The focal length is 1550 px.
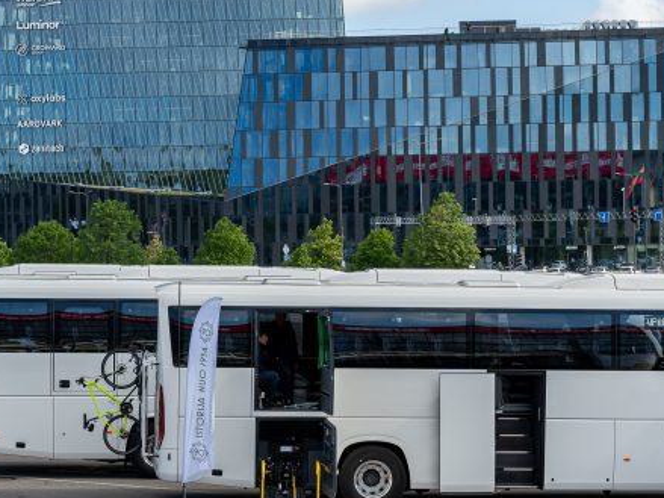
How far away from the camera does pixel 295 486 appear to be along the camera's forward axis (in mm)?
23536

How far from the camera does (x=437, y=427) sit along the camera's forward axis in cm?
2358

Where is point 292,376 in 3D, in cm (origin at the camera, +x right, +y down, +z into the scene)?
(-60, 195, 2375)

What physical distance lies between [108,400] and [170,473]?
15.1 feet

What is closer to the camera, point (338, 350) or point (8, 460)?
point (338, 350)

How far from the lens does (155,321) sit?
93.3 ft

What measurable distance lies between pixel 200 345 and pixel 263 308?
4.52 ft

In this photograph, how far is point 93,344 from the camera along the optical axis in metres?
27.9

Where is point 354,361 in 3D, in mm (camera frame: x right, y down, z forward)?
(344, 1701, 23536)

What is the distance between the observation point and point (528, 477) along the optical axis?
933 inches

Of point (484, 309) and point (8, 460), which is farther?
point (8, 460)

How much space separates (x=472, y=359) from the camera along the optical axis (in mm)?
23649

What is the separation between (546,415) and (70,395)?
29.1ft

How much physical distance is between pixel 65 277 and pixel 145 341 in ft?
6.48

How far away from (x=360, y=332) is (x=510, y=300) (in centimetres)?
234

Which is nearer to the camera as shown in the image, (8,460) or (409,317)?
(409,317)

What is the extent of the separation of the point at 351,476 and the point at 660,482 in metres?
4.77

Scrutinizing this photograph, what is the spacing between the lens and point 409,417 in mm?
23572

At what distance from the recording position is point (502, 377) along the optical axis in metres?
23.8

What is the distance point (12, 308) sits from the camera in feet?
91.0

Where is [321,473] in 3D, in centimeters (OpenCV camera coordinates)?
(-16, 339, 2340)
